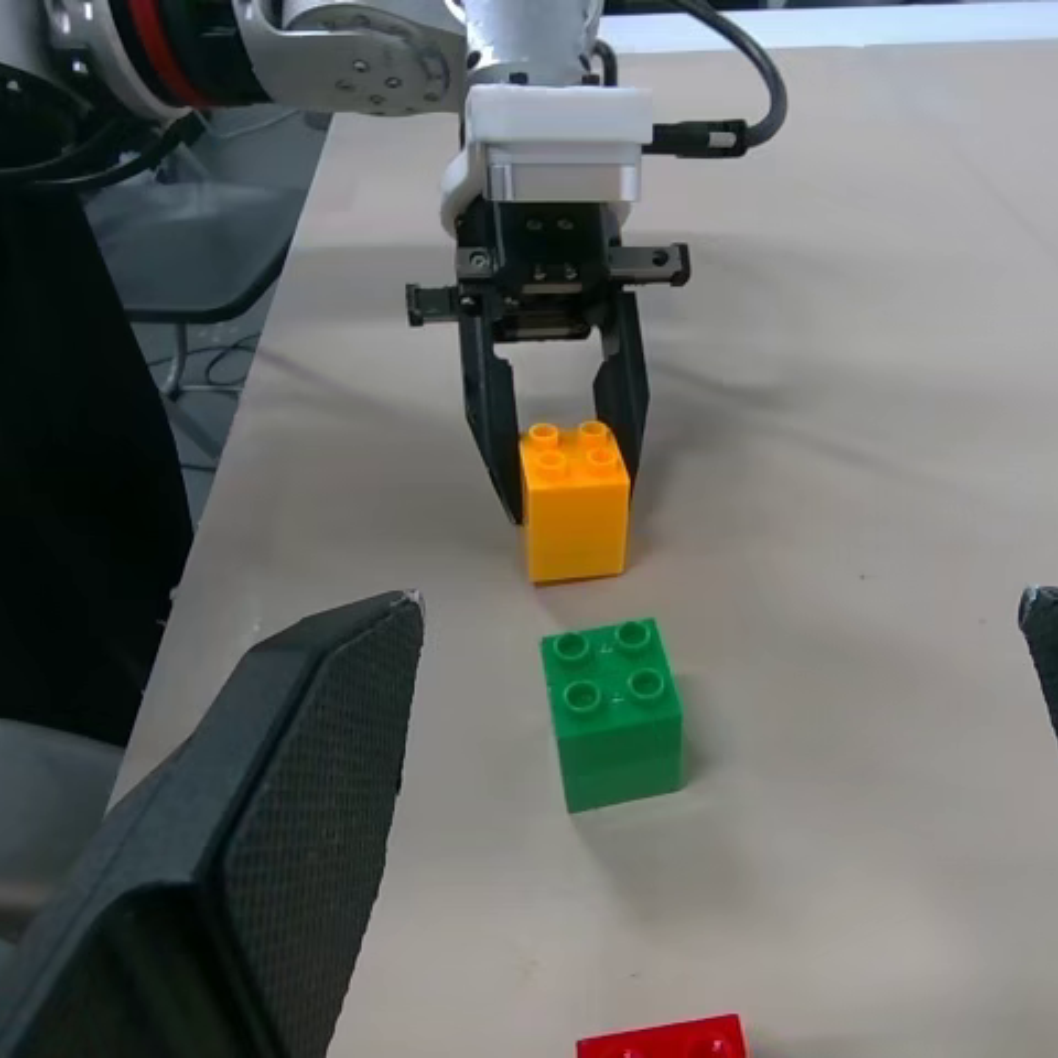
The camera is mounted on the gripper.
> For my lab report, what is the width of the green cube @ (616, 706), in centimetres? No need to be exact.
Roughly 3 centimetres.
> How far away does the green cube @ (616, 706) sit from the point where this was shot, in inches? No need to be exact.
It's 8 inches away.
